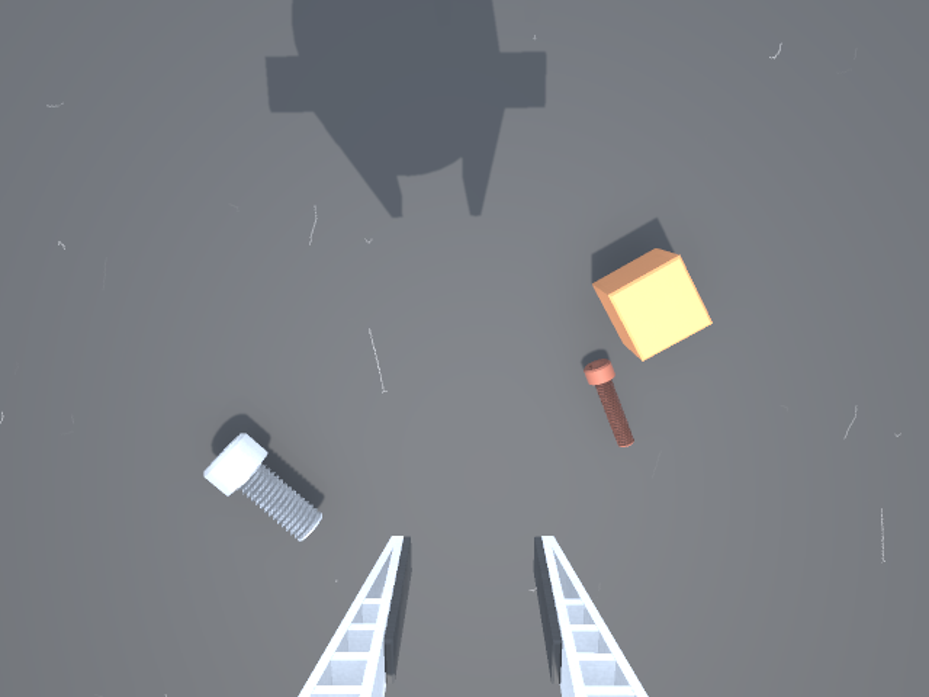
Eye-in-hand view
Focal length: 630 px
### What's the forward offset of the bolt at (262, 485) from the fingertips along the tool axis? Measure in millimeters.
168 millimeters

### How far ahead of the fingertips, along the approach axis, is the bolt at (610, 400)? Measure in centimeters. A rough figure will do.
18 centimeters

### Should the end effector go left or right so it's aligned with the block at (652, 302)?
right

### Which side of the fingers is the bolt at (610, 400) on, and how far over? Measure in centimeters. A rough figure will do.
right 8 centimeters

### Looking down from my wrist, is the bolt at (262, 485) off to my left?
yep

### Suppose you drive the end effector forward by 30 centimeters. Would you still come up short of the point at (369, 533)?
nope

